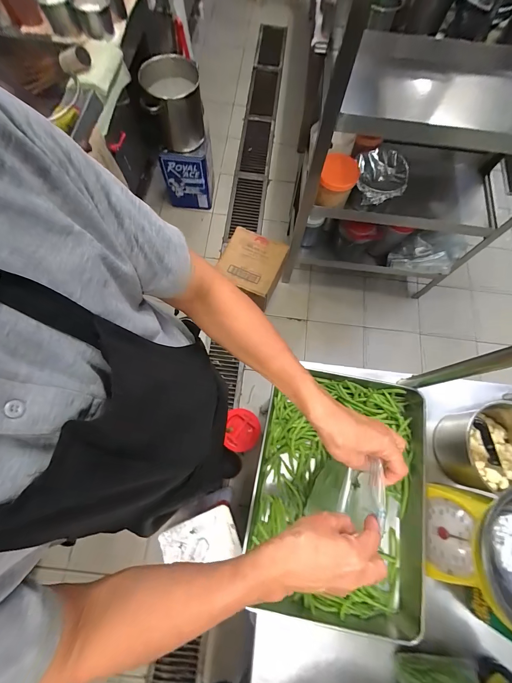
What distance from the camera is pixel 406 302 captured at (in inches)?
63.32

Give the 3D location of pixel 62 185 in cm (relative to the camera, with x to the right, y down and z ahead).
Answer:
(-14.5, -11.6, 21.9)

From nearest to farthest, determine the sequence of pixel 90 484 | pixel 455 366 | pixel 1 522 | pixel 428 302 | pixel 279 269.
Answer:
pixel 1 522, pixel 90 484, pixel 455 366, pixel 279 269, pixel 428 302

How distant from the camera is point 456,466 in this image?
1.764ft

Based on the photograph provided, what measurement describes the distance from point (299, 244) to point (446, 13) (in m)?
0.851

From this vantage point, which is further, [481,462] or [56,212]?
[481,462]

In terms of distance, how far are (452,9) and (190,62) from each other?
929 millimetres

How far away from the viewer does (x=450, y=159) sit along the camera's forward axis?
1.166 meters

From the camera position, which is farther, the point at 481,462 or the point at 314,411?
the point at 481,462

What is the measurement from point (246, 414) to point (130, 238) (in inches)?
38.14

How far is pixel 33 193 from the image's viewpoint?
203 mm

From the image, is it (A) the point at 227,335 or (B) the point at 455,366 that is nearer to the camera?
(A) the point at 227,335

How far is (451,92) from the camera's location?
0.945 meters

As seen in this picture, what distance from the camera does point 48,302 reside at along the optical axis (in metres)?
0.207

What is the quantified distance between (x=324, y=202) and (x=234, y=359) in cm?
82.1

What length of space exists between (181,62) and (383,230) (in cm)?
108.1

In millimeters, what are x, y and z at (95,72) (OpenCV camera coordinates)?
(-517, -864, 941)

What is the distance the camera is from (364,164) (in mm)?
1035

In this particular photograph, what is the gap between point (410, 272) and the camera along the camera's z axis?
1.360m

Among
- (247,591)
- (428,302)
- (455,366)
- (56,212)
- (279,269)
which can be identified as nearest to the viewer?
(56,212)

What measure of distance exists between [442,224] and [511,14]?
23.53 inches

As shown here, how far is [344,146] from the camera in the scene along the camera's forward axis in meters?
1.038

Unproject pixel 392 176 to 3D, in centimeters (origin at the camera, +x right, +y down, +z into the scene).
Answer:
(49.0, -59.2, 105.0)
